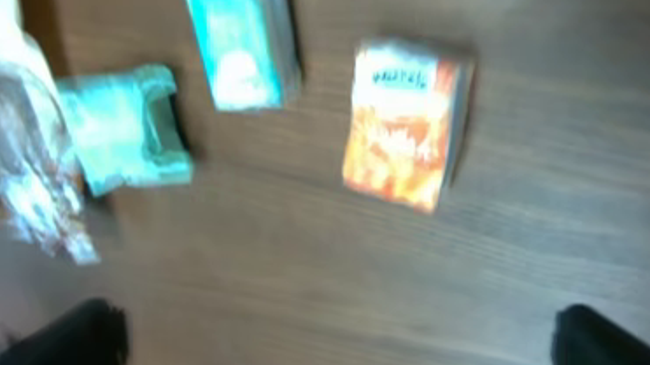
Question: How far is the orange packet at pixel (410, 78) from where the fingertips are (cm)?
Answer: The gap is 17.2 centimeters.

